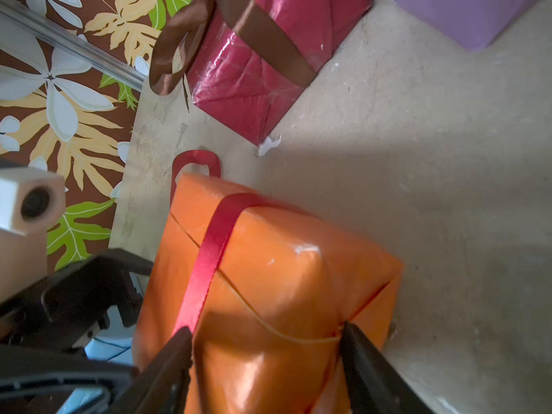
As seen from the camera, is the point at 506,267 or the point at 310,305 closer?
the point at 310,305

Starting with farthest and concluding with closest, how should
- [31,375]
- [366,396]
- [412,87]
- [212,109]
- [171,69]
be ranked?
1. [171,69]
2. [212,109]
3. [412,87]
4. [31,375]
5. [366,396]

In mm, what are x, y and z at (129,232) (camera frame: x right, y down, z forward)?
(-314, 50, 480)

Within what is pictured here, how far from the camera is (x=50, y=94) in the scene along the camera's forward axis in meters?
0.558

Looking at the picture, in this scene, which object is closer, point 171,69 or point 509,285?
point 509,285

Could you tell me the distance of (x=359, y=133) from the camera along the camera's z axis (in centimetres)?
16.3

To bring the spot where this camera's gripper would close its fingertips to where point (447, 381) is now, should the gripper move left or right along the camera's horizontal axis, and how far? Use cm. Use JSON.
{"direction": "right", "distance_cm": 8.2}

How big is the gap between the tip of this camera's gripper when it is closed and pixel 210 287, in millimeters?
31

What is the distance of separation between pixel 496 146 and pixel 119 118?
2.721 ft

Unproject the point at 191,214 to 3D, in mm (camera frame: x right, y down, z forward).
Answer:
(-50, 4, 134)

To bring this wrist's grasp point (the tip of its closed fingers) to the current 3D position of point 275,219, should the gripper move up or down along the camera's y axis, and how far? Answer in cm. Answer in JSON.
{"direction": "up", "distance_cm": 4.6}

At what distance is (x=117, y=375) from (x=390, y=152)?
18.4 cm

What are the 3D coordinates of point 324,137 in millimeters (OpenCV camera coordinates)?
(37, -51, 183)

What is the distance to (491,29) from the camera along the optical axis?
112 millimetres

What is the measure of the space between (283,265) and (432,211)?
0.093m

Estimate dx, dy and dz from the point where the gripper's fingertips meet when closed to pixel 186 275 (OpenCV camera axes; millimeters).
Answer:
(-44, -16, 27)

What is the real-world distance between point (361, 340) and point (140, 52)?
0.798 metres

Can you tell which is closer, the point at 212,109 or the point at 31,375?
the point at 31,375

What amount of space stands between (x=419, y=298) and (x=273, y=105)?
0.547ft

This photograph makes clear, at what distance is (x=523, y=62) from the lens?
113mm

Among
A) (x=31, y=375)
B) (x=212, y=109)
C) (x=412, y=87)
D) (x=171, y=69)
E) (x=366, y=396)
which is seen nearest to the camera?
(x=366, y=396)

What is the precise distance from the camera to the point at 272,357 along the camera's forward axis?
7.6 cm

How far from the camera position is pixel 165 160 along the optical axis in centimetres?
41.3

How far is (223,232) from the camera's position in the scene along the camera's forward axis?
0.104 meters

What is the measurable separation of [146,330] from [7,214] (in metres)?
0.097

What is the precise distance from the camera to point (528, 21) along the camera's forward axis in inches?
4.50

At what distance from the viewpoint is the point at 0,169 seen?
11.7cm
